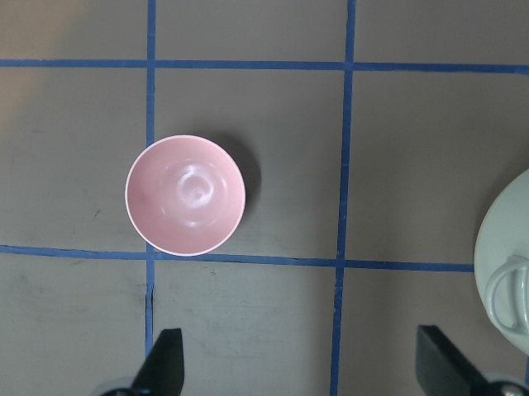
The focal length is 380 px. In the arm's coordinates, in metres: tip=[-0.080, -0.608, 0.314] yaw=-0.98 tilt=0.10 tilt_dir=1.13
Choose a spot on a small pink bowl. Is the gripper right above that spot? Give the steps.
Small pink bowl: pixel (184, 190)
Where the gripper would land: (292, 238)
Gap right in the image ~ -0.130 m
Gap up in the image ~ 0.062 m
Image right, in the arm's axes = (cos(yaw), sin(yaw)) = (cos(-0.98), sin(-0.98)) = (0.557, -0.830)
Image up, in the arm's axes = (-sin(yaw), cos(yaw)) = (0.830, 0.557)
Move = gap right * image right + gap up * image up = -0.130 * (0.557, -0.830) + 0.062 * (0.830, 0.557) = (-0.021, 0.142) m
Target = tip + move = (-0.080, -0.608) + (-0.021, 0.142) = (-0.101, -0.466) m
Length of the move = sqrt((-0.021)**2 + 0.142**2) = 0.144 m
Lined up (within 0.02 m)? 0.144 >= 0.02, so no
